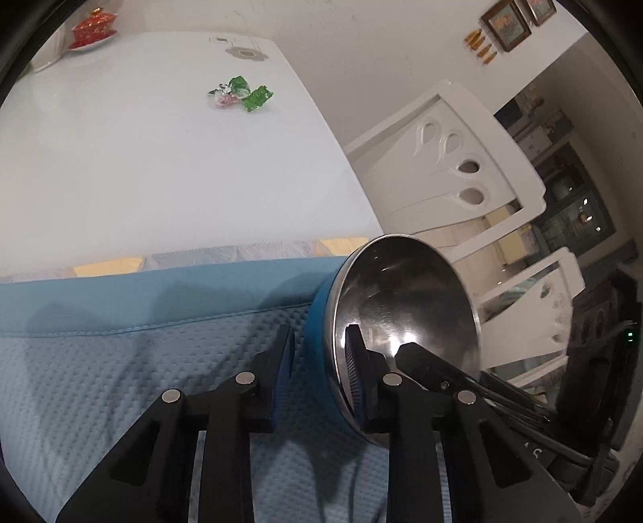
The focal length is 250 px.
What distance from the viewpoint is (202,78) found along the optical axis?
0.768ft

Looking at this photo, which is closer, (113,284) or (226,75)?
(113,284)

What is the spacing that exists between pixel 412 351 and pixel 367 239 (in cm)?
12.3

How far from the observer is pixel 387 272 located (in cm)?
15.4

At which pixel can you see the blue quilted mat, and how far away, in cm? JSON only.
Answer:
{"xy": [120, 381], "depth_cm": 8.9}

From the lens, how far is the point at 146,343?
0.106 metres

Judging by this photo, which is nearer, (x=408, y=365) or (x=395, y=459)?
(x=395, y=459)

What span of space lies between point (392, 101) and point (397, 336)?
0.871 meters

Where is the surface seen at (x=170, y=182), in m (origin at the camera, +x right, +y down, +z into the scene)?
(-0.116, -0.068, 0.160)

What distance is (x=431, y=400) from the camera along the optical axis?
6.8 centimetres

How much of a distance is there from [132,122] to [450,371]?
0.328m

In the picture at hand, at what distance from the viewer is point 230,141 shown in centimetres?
20.6

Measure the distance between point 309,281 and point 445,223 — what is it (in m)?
0.375

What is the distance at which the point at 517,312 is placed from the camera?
572 mm

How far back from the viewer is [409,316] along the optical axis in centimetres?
16.4

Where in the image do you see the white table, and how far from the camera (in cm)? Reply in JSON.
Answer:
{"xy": [140, 169], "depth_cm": 15.1}

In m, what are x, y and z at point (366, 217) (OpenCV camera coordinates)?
(0.049, -0.053, 0.247)

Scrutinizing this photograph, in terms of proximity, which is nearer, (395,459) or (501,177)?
(395,459)

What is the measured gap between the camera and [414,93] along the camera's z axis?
0.682 m
